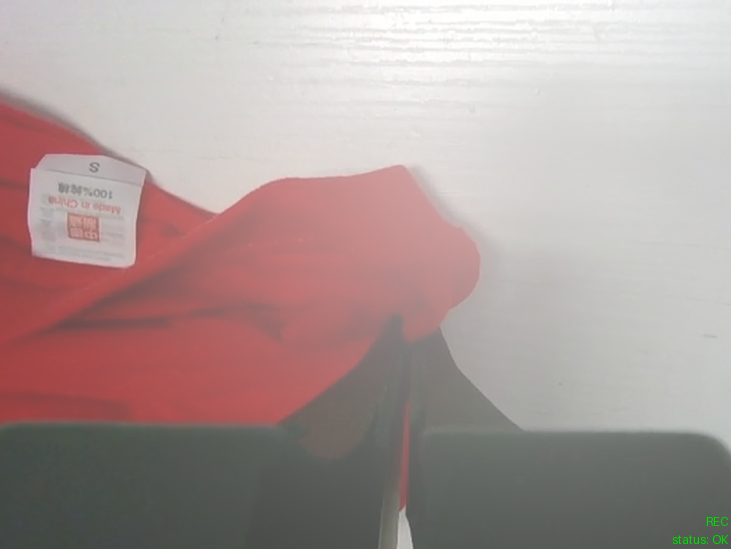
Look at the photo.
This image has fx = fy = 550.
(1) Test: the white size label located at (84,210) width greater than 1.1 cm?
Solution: Yes
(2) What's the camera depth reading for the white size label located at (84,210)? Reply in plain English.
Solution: Around 14.0 cm.
